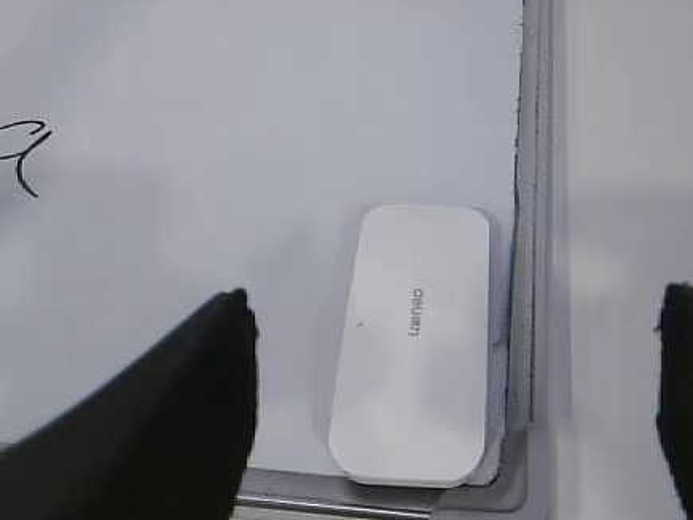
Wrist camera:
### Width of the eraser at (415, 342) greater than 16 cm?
no

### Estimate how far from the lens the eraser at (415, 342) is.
approx. 13.7 in

